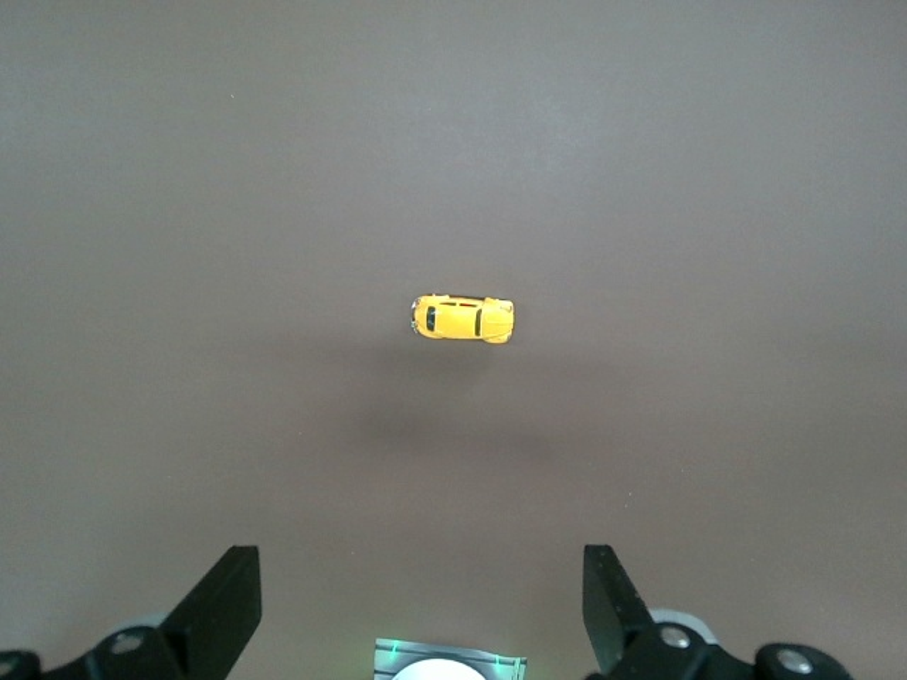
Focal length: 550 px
how long the car seen at (462,319) in real life
Answer:
10.6 cm
What distance is the car seen at (462,319) from the camera at?
Answer:
57.1 cm
How broad is the car seen at (462,319)?
Answer:
4.4 cm
